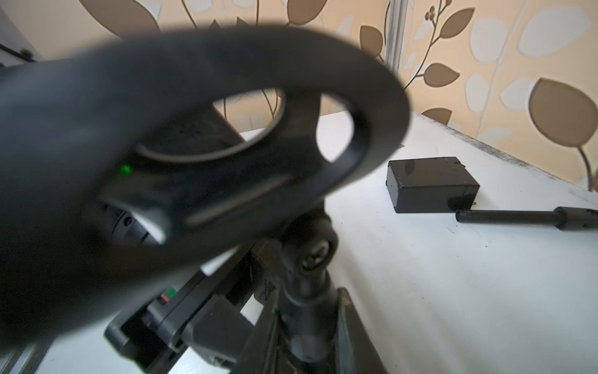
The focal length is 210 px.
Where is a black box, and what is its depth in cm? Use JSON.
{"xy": [428, 184], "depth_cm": 27.9}
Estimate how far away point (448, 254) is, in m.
0.25
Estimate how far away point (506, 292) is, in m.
0.21
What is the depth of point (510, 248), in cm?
24.6
